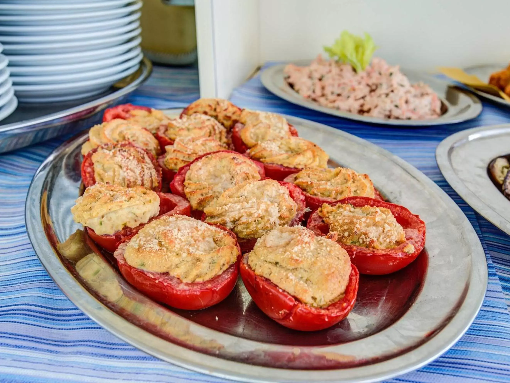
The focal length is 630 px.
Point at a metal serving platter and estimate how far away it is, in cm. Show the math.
Location: (445, 91)
Edge pixels: (261, 81), (481, 109)
Span in pixels = √((481 - 261)² + (109 - 81)²) = 222 px
Real span ≈ 32.4 cm
Depth = focal length · real span / span in pixels = 630 · 32.4 / 222 = 91.9 cm
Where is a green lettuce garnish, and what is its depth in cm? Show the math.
Location: (353, 50)
Edge pixels: (324, 46), (373, 53)
Span in pixels = √((373 - 324)² + (53 - 46)²) = 49 px
Real span ≈ 7.7 cm
Depth = focal length · real span / span in pixels = 630 · 7.7 / 49 = 99.0 cm
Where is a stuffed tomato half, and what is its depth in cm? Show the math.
Location: (181, 262)
Edge pixels: (114, 255), (238, 267)
Span in pixels = √((238 - 114)² + (267 - 255)²) = 125 px
Real span ≈ 10.1 cm
Depth = focal length · real span / span in pixels = 630 · 10.1 / 125 = 50.9 cm
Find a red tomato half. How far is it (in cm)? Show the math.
Location: (178, 288)
Edge pixels: (120, 273), (232, 289)
Span in pixels = √((232 - 120)² + (289 - 273)²) = 113 px
Real span ≈ 9.0 cm
Depth = focal length · real span / span in pixels = 630 · 9.0 / 113 = 50.2 cm
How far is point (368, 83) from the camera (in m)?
0.91
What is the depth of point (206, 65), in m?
0.83
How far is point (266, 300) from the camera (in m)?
0.50
